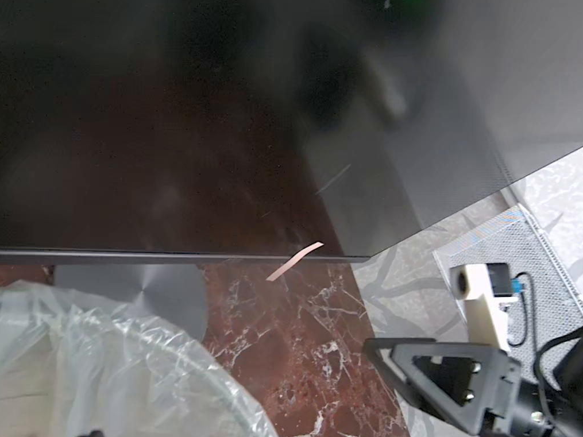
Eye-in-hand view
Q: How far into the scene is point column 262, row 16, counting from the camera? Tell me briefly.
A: 0.142 meters from the camera.
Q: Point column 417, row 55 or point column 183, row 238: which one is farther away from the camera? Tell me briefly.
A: Point column 183, row 238.
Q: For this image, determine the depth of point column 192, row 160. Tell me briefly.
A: Close to 0.205 meters.
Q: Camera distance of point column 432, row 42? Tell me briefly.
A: 0.192 meters, roughly.
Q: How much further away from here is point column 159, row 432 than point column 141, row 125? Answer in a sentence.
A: It's 0.028 meters farther away.
